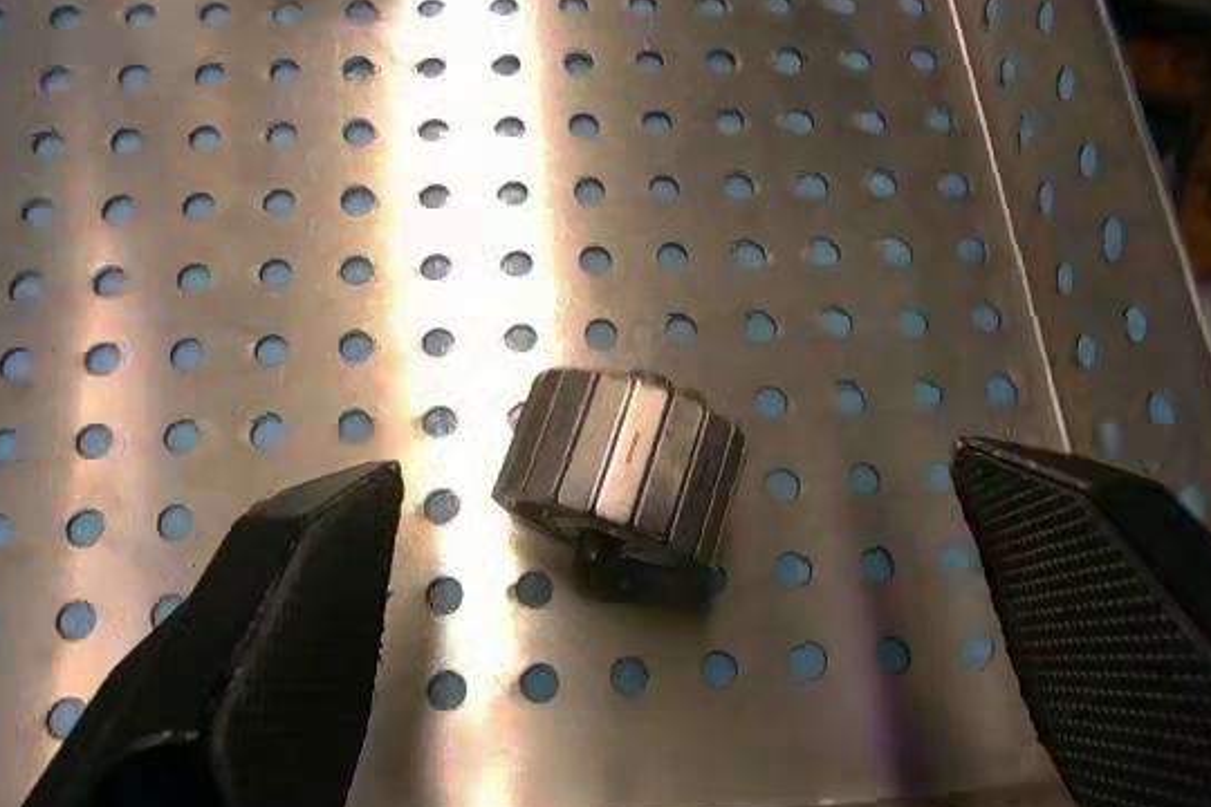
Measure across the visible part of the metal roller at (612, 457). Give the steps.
Actual size ≈ 3.1 cm
Opposite edges: (517, 429), (732, 493)
Apparent size = √((732 − 517)² + (493 − 429)²) = 224 px
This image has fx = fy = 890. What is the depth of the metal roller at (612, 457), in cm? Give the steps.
Distance = focal length × actual size ÷ apparent size = 890 × 3.1 ÷ 224 = 12.3 cm
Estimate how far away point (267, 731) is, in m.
0.067
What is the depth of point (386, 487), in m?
0.100
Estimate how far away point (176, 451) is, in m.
0.150
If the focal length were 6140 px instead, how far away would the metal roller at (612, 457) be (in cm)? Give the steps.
Distance = focal length × actual size ÷ apparent size = 6140 × 3.1 ÷ 224 = 85.0 cm
